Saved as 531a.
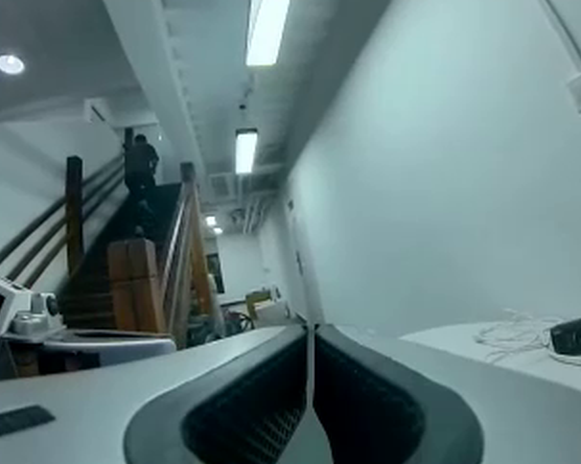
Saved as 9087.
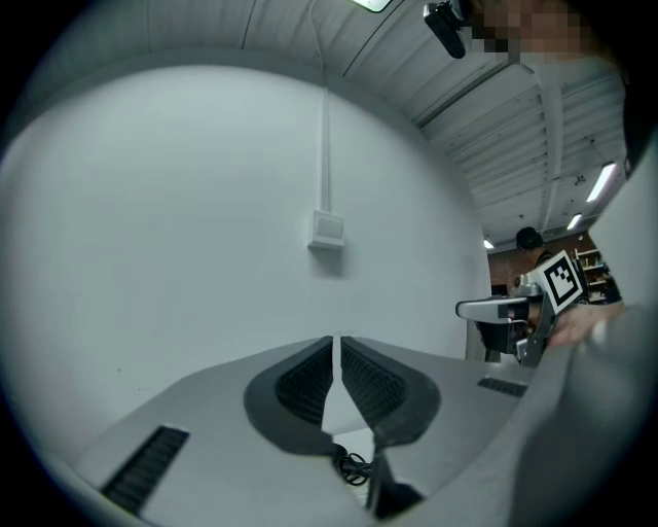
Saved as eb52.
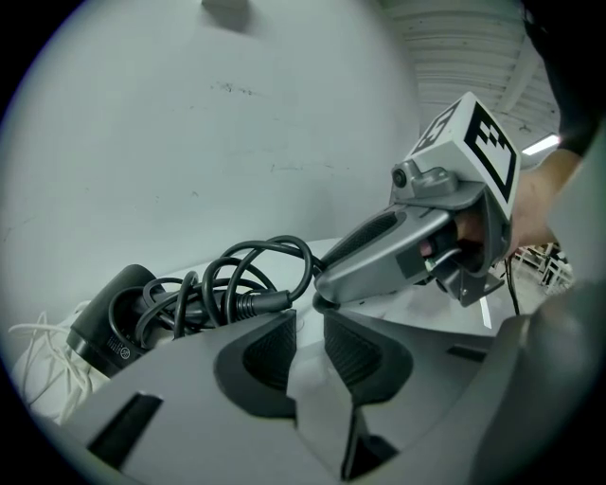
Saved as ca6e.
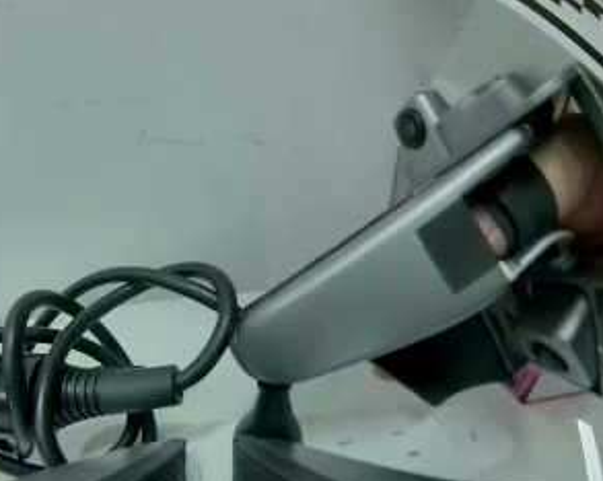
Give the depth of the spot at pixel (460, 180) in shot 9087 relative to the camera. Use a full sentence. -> The camera sees the spot at pixel (460, 180) in shot 9087 at a depth of 4.3 ft.
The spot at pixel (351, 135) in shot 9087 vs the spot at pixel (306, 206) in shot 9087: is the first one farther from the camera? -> Yes
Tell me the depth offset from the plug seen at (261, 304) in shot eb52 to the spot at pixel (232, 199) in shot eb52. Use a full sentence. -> Behind the plug seen at (261, 304) in shot eb52, at a greater camera distance, sits the spot at pixel (232, 199) in shot eb52, by 0.5 ft.
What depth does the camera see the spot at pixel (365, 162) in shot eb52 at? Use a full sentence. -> The spot at pixel (365, 162) in shot eb52 has a depth from the camera of 1.7 ft.
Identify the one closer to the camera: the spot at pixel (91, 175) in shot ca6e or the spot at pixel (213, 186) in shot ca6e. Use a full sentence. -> In the comparison between the spot at pixel (91, 175) in shot ca6e and the spot at pixel (213, 186) in shot ca6e, the closer to the camera is the spot at pixel (91, 175) in shot ca6e.
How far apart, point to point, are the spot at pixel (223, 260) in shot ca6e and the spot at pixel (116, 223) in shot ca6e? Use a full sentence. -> The distance separating the spot at pixel (223, 260) in shot ca6e and the spot at pixel (116, 223) in shot ca6e is roughly 0.6 ft.
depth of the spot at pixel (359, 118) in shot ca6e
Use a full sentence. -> The depth of the spot at pixel (359, 118) in shot ca6e is 2.4 ft.
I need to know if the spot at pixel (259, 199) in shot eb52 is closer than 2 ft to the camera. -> Yes
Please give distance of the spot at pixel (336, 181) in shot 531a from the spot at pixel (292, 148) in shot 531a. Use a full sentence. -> The actual distance between the spot at pixel (336, 181) in shot 531a and the spot at pixel (292, 148) in shot 531a is close to 4.5 ft.
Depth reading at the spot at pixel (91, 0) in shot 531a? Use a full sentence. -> Along the camera's viewing axis, the spot at pixel (91, 0) in shot 531a is 5.5 ft out.
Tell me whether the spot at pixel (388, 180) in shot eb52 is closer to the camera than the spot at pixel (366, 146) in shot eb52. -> No
